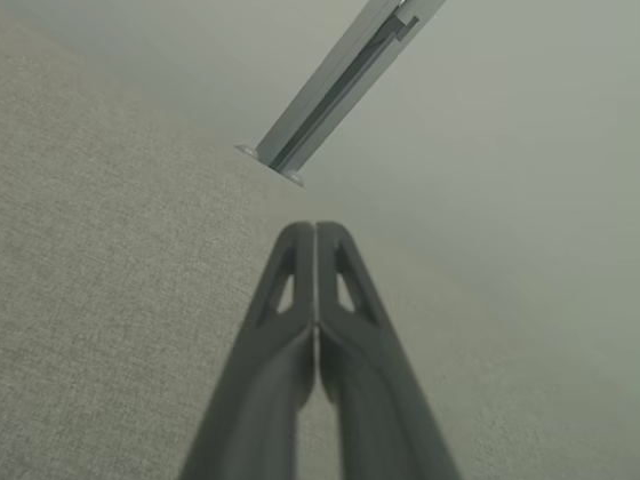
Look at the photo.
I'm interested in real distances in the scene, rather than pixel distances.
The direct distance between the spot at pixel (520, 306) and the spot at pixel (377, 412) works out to 93 cm.
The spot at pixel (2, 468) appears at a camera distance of 18 cm.
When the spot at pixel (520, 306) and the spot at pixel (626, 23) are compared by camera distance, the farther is the spot at pixel (520, 306).
